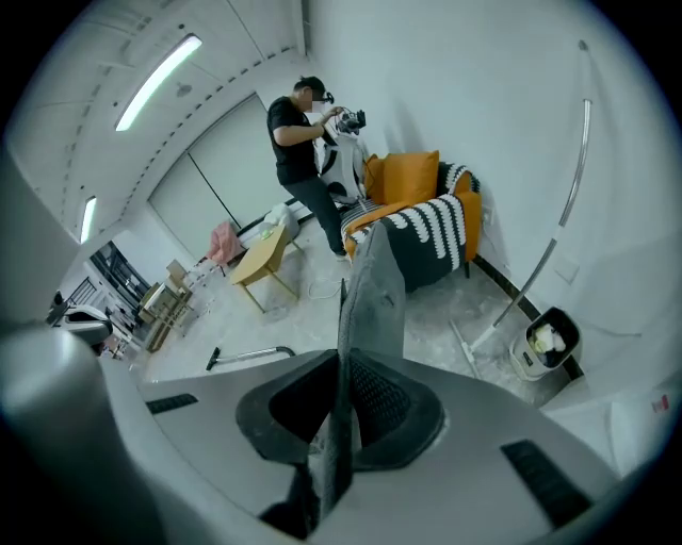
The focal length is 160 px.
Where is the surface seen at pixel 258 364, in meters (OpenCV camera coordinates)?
(-0.632, 0.697, 1.057)

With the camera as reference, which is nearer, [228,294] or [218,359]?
[218,359]

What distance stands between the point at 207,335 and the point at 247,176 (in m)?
2.801

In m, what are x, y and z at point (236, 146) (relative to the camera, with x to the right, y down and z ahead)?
(-1.899, -2.299, 2.151)

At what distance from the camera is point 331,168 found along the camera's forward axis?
3.453ft

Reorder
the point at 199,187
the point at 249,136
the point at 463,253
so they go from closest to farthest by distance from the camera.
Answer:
the point at 463,253, the point at 249,136, the point at 199,187

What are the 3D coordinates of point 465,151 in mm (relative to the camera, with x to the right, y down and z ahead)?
(624, -615, 576)

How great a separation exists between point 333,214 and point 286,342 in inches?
41.78

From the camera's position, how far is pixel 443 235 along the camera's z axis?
2.051 feet

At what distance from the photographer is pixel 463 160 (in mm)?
621

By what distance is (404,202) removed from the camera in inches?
29.21

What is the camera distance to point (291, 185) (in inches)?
42.98

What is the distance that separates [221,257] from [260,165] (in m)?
1.891

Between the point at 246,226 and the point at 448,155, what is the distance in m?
3.630

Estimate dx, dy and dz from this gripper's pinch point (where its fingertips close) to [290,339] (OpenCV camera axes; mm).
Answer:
(-373, 439, 1022)

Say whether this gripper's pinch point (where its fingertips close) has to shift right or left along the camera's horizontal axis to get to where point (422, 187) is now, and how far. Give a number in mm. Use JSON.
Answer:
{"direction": "right", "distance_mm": 414}

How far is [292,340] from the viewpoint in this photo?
111.5cm

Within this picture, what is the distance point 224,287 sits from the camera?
2504 mm

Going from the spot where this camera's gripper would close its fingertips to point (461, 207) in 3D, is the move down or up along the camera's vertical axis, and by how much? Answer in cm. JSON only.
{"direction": "up", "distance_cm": 34.5}

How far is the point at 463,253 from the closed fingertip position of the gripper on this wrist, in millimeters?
844

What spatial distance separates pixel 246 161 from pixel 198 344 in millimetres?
3097

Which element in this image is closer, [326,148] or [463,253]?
[463,253]

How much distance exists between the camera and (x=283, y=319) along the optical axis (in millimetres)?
1306

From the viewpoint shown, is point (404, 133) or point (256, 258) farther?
point (256, 258)

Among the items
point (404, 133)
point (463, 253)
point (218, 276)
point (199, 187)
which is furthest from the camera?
point (218, 276)

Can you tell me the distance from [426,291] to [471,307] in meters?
0.289

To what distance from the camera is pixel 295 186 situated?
3.593 feet
